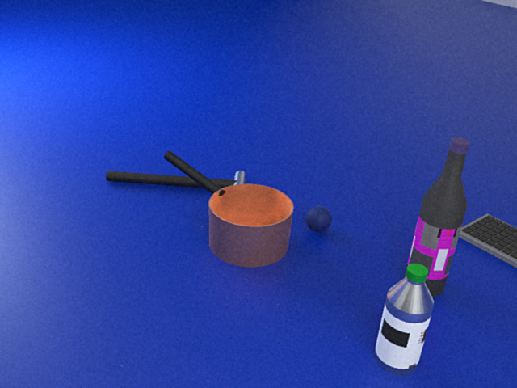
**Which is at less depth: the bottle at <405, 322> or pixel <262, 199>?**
The bottle at <405, 322>

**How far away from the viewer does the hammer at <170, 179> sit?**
1.35 m

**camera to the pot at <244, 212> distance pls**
1.23 m

